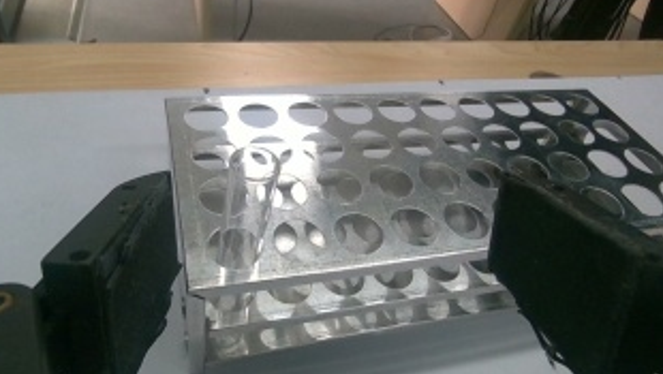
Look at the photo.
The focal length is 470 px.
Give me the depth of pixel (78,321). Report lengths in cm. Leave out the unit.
6.4
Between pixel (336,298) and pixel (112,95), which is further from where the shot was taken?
pixel (112,95)
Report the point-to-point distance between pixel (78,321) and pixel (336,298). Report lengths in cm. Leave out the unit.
13.3
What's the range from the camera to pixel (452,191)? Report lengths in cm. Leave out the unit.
20.2
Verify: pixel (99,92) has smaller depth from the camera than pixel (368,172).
no
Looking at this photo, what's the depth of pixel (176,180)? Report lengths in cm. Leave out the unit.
17.5
